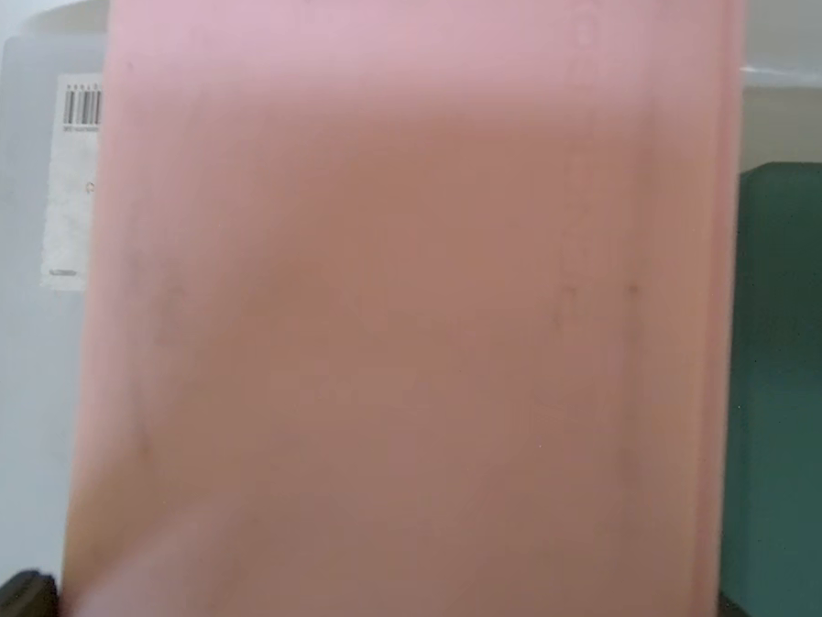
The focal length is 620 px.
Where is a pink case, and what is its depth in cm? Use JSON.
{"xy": [393, 531], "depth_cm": 8.2}
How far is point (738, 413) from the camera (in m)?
0.154
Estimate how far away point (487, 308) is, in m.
0.081
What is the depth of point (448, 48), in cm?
8.2
